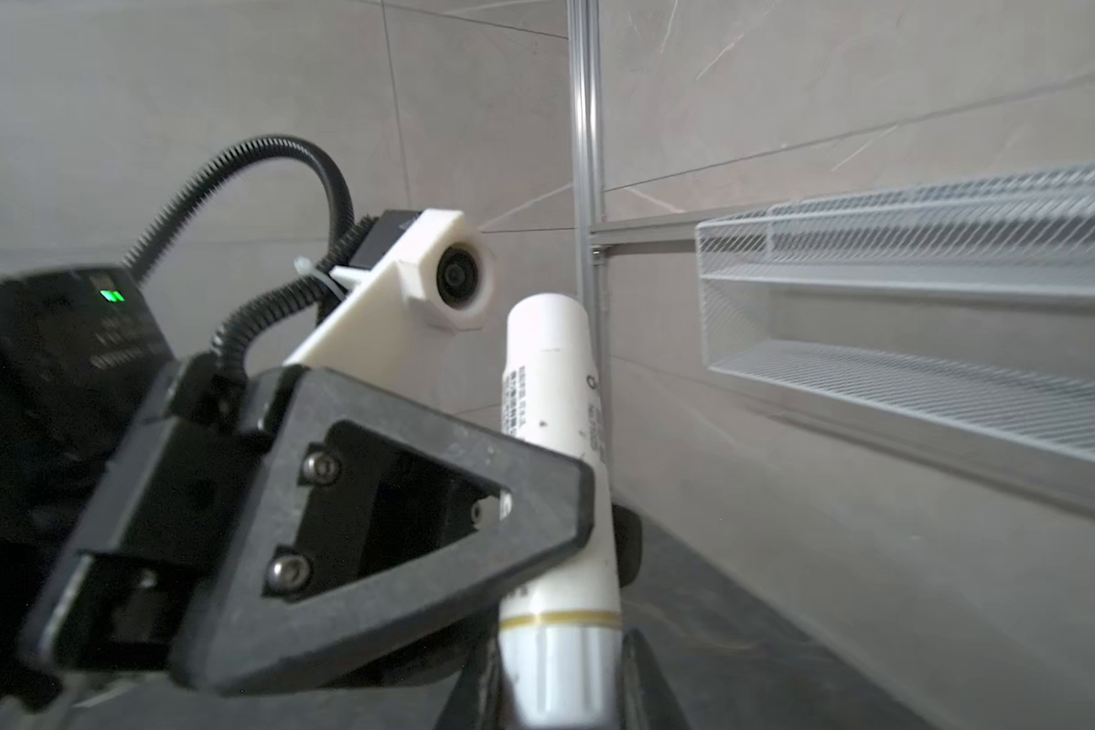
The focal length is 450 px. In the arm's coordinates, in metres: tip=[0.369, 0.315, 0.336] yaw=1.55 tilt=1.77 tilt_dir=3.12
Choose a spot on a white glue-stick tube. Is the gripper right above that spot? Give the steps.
White glue-stick tube: at (561, 617)
Where the gripper would land: (561, 650)
Error right in the picture ≈ 0.000 m
Error up in the picture ≈ -0.009 m, after correcting for the viewing angle (in raw pixels, the point is above the landing spot)
Picture right, in the arm's axes = (cos(yaw), sin(yaw)) = (cos(1.55), sin(1.55)) = (0.021, 1.000)
Picture up, in the arm's axes = (-sin(yaw), cos(yaw)) = (-1.000, 0.021)
Move = error right * picture right + error up * picture up = 0.000 * (0.021, 1.000) + (-0.009) * (-1.000, 0.021) = (0.009, 0.000) m
Target = tip + move = (0.369, 0.315) + (0.009, 0.000) = (0.378, 0.315) m
Distance to move = sqrt(0.009^2 + 0.000^2) = 0.009 m
Lined up (within 0.02 m)? 0.009 < 0.02, so yes
